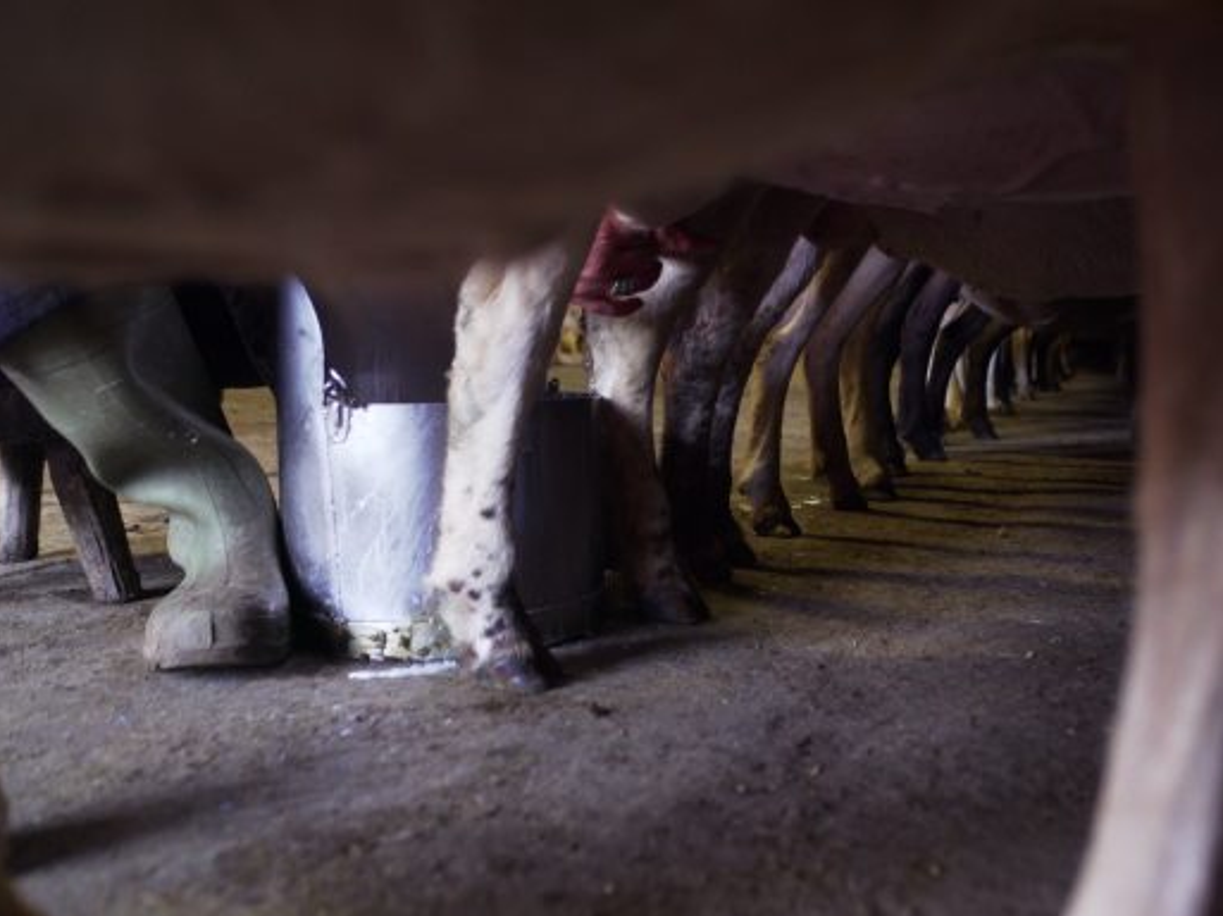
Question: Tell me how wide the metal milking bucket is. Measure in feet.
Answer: The metal milking bucket is roughly 1.2 ft across.

